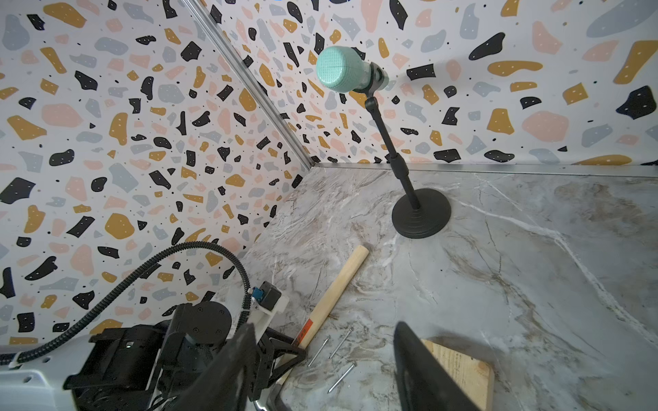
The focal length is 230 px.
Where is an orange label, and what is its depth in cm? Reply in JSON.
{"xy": [309, 323], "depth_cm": 43.8}
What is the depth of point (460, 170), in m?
0.51
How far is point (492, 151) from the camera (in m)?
0.47
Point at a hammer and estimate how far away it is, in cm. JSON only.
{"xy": [355, 260], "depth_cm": 48.0}
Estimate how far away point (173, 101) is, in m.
0.66
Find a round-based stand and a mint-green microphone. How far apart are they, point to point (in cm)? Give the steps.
Round-based stand: pixel (419, 223), depth ≈ 45.0 cm
Mint-green microphone: pixel (343, 72), depth ≈ 24.6 cm
Offset in the image plane ≈ 23.4 cm
Depth offset = 45.0 − 24.6 = 20.4 cm
Total distance = √(offset in the image plane² + depth offset²) = √(23.4² + 20.4²) = 31.0 cm
